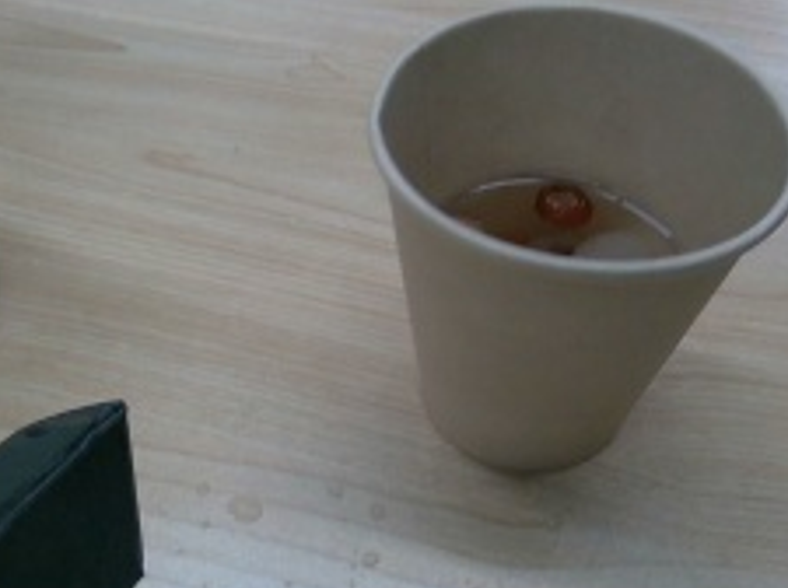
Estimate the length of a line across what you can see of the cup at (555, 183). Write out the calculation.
Actual span ≈ 8.5 cm
Endpoints: (418, 360), (679, 26)
Span in the image = sqrt((679 - 418)^2 + (360 - 26)^2) = 424 px
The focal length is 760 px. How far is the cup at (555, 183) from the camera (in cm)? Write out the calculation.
Depth = focal length * actual span / span in the image = 760 * 8.5 / 424 = 15.2 cm
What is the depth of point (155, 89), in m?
0.268
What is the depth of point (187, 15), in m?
0.295
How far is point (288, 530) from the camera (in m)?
0.176
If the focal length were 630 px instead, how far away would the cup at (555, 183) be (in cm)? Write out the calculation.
Depth = focal length * actual span / span in the image = 630 * 8.5 / 424 = 12.6 cm
